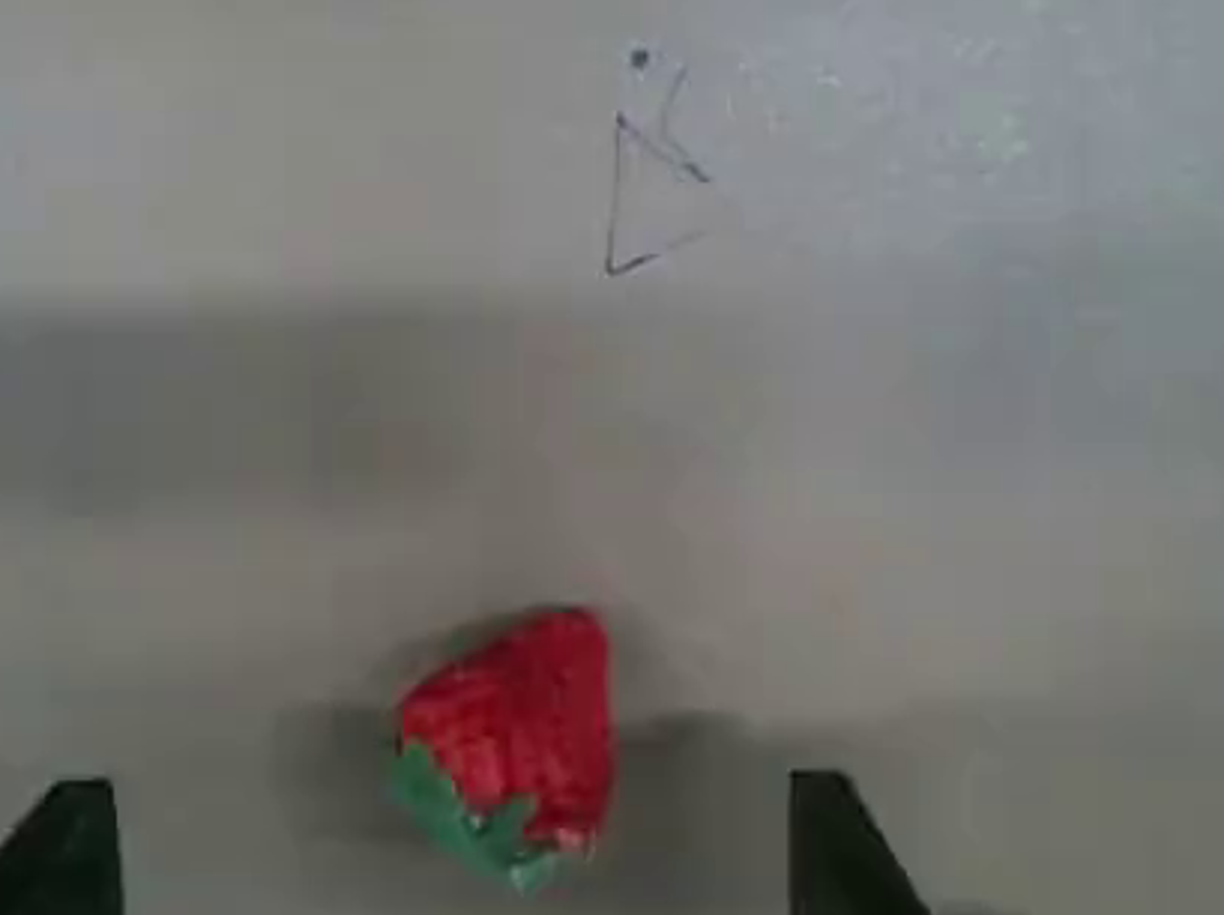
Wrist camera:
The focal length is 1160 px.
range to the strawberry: 0.152 m
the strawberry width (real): 0.030 m
